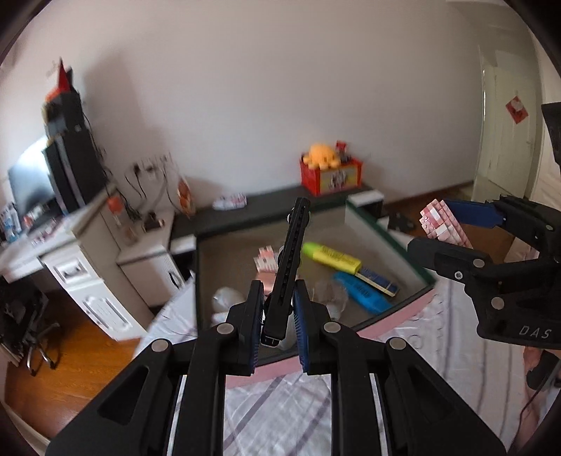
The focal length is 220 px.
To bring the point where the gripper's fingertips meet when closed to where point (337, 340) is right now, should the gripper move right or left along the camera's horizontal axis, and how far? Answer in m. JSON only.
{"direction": "right", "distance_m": 0.023}

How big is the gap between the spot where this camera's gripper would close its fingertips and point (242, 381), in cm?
13.3

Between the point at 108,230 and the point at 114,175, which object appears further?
the point at 114,175

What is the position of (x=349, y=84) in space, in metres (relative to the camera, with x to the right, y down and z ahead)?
(0.471, -0.928, 1.083)

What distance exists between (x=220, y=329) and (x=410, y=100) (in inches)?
75.62

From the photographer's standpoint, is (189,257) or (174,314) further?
(189,257)

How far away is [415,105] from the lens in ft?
4.151

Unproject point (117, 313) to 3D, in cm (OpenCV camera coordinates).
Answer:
(-78.2, 40.9, 80.5)

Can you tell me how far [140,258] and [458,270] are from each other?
1.083 m

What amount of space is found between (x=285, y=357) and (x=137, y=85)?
4.182 ft

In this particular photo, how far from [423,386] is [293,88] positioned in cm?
130.4

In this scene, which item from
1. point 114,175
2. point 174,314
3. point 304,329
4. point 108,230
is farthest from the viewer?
point 114,175

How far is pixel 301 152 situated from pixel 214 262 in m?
1.080

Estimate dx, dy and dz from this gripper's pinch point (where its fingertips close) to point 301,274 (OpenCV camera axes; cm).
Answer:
(3.8, 2.9, 18.6)

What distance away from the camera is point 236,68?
0.885 metres

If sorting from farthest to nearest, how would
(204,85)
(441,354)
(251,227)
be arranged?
(204,85) → (251,227) → (441,354)

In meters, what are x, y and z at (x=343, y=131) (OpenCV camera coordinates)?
(0.443, -0.646, 1.249)

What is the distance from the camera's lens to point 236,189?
1255mm

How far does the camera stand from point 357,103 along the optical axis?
1.164m

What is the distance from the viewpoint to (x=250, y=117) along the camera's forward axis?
41.62 inches

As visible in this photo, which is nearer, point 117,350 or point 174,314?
point 174,314

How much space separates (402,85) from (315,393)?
1.850 metres

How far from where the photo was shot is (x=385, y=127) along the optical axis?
131.0 centimetres

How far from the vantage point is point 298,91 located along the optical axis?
3.422 ft

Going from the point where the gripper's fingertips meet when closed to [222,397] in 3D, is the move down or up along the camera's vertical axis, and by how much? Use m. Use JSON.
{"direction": "down", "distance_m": 0.017}

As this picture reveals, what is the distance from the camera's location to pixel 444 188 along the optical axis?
6.171ft

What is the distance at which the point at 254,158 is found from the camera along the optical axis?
1.190 m
